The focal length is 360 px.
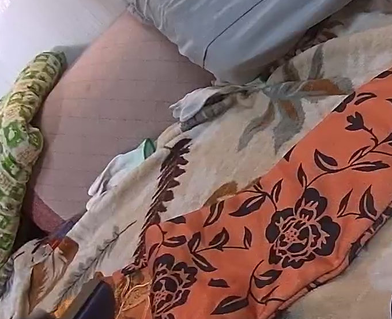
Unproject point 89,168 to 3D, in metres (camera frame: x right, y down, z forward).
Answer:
(-0.198, 0.016, 0.637)

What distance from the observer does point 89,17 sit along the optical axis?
0.797 metres

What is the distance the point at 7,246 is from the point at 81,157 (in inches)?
10.47

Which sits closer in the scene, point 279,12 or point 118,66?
point 279,12

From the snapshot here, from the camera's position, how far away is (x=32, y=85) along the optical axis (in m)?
0.676

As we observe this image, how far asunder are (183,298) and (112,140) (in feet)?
1.316

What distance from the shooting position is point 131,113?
598 mm

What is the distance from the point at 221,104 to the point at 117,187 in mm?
209

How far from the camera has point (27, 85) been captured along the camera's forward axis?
26.23 inches

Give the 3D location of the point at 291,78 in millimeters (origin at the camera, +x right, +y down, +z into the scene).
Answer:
(116, -102, 422)

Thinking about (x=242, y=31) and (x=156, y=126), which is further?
(x=156, y=126)

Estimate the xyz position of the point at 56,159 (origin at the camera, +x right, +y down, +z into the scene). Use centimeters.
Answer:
(-26.8, -0.2, 64.2)

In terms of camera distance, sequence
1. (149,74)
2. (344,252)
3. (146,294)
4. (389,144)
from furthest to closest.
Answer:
(149,74) > (146,294) > (389,144) > (344,252)

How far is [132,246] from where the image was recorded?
45.3cm

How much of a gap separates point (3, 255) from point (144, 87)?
46.0 cm

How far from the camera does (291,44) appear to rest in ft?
1.351

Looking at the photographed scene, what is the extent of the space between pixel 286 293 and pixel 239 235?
91 mm

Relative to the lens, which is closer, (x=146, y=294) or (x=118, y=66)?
(x=146, y=294)

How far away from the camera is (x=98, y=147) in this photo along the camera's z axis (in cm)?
62.3

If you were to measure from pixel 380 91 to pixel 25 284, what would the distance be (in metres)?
0.657

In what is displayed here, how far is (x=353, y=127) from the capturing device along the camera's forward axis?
29.7cm

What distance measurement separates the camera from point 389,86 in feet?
0.928

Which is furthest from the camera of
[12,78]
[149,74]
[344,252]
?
[12,78]
